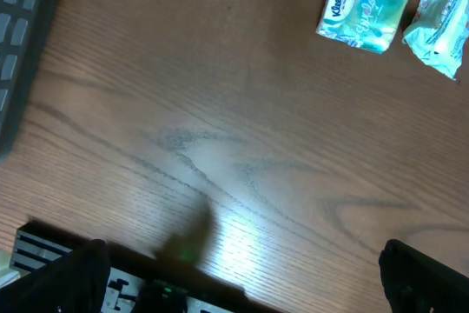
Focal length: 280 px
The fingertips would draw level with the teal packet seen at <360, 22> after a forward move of 22.8cm.
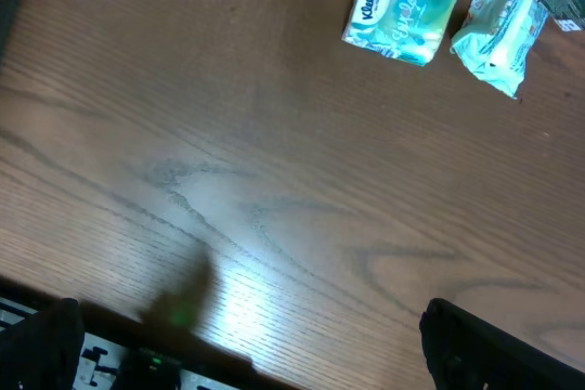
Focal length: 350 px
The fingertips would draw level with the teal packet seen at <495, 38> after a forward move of 21.1cm.
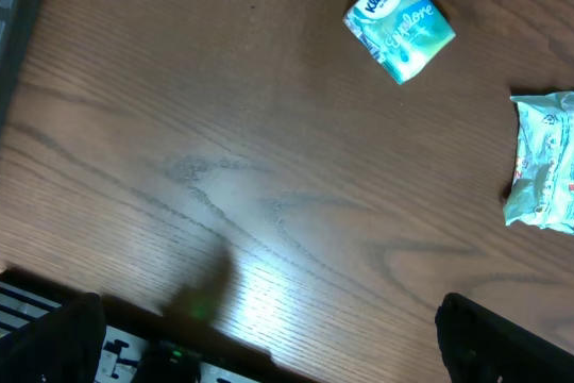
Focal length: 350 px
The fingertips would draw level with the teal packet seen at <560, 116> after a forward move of 22.8cm.
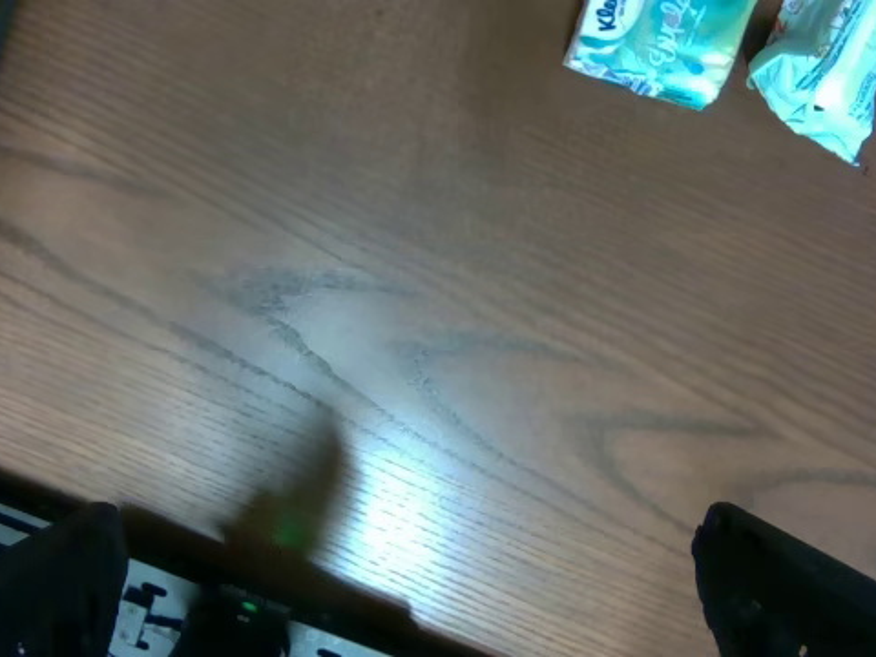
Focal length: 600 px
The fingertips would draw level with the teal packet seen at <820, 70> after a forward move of 21.0cm.
